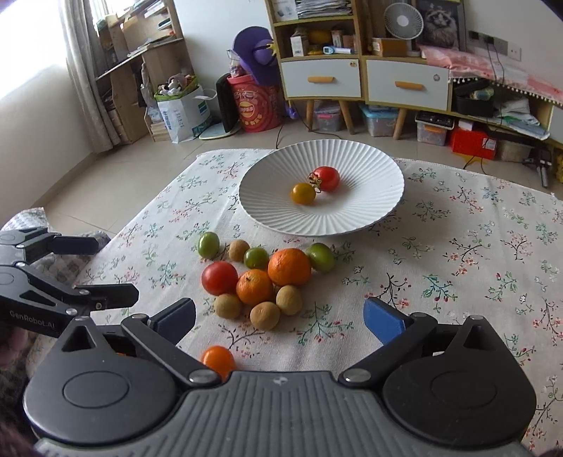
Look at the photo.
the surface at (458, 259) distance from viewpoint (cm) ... 23.7
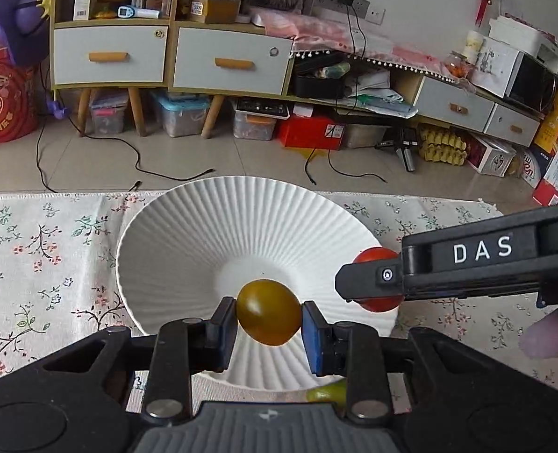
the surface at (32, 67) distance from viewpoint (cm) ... 87.6
